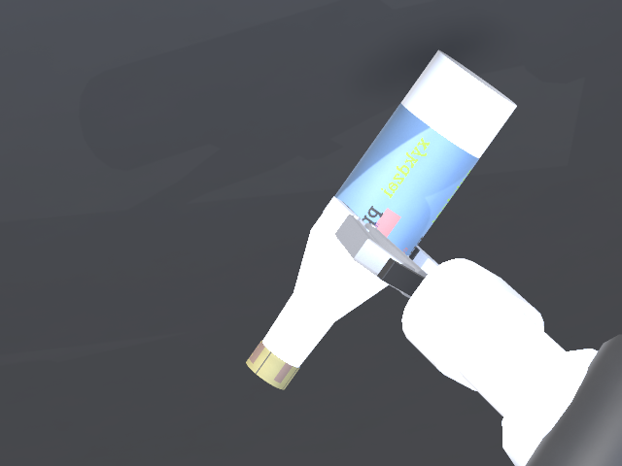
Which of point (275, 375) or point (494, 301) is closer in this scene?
point (494, 301)

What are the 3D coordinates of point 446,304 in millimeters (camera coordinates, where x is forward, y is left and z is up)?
(1270, -77, -41)

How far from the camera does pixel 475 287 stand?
1.268 metres

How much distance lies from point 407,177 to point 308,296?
0.099m

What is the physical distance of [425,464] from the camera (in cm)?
231.9

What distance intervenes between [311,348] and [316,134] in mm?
150

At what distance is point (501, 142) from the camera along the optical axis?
1.562m

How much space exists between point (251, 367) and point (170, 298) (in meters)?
0.280

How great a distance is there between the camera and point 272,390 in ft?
6.398

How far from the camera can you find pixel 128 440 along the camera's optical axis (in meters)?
1.973

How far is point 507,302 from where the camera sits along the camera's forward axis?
127.6 centimetres

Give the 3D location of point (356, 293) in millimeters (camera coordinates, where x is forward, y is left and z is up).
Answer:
(1386, -28, -38)

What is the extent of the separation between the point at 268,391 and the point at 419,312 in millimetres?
679

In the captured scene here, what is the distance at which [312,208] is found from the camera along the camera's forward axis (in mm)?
1583

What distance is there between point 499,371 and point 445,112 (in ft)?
0.642

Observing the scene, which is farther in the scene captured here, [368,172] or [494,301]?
[368,172]

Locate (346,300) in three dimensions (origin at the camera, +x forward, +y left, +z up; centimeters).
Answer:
(138.8, -2.2, -4.2)

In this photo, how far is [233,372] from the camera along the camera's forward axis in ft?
6.152

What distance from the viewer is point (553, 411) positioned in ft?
3.858

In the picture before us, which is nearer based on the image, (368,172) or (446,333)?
(446,333)

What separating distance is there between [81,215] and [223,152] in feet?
0.357
